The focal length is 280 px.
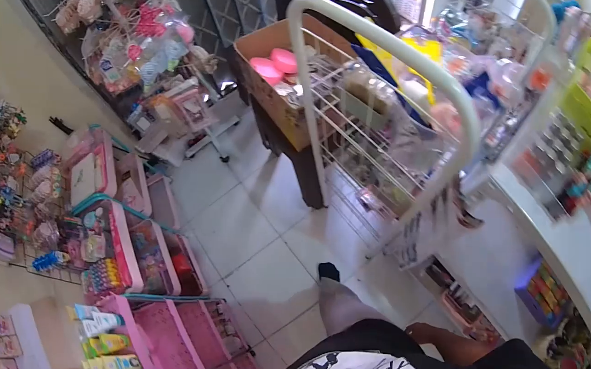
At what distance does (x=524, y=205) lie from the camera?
0.343 metres

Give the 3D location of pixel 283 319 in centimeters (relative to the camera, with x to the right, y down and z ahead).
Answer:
(-6.5, 67.0, 129.5)

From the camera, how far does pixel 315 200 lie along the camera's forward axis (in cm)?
136.1

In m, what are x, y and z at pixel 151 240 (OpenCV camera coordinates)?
(-0.651, 0.263, 1.151)

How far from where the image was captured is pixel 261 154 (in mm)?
1711

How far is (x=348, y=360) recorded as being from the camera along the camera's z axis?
1.210ft

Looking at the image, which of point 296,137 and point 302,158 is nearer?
point 296,137

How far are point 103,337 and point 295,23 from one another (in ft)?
2.680

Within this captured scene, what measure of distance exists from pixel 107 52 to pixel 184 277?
3.381 feet

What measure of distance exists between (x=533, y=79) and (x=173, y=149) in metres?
1.766

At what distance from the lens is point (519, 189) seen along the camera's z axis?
0.350 meters

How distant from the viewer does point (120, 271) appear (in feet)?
2.651

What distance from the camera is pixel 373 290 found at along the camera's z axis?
1326 mm

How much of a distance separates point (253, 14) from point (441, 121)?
1518mm

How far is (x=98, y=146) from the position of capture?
0.987 m

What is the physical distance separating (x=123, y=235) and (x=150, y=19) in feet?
2.468

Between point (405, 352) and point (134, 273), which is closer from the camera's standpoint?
point (405, 352)

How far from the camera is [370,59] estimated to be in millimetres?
403

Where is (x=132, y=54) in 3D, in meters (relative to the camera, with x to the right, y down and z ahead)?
(-0.511, -0.391, 0.703)

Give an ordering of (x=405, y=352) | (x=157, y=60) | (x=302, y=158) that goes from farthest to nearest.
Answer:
(x=302, y=158)
(x=157, y=60)
(x=405, y=352)

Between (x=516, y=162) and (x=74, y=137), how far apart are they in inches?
56.93

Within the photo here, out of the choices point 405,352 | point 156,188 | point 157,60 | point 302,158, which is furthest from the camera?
point 156,188
